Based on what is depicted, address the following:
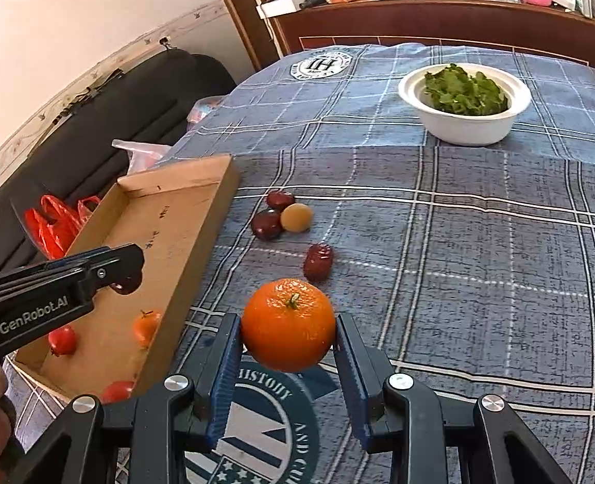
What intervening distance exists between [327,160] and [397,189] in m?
0.089

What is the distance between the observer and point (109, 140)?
1002mm

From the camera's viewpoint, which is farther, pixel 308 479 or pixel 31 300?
pixel 308 479

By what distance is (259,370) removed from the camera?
204 mm

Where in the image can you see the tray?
(195, 216)

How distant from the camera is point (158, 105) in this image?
3.553ft

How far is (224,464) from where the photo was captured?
162 millimetres

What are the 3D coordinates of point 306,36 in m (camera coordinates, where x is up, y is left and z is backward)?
(0.741, -0.040, -0.976)

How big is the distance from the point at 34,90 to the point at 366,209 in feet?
4.749

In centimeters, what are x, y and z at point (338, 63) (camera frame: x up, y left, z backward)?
(34.1, -8.0, -53.4)

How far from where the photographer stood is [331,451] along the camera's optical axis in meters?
0.154

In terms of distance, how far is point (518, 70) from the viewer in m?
0.356

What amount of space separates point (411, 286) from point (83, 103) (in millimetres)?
1385

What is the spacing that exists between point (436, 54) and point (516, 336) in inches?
19.75

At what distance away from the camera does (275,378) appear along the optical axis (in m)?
0.197

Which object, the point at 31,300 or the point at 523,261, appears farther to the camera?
the point at 523,261

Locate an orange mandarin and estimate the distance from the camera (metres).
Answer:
(289, 323), 0.104 metres

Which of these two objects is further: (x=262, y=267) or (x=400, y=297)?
(x=262, y=267)

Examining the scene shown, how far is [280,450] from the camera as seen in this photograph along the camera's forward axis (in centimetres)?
16.2
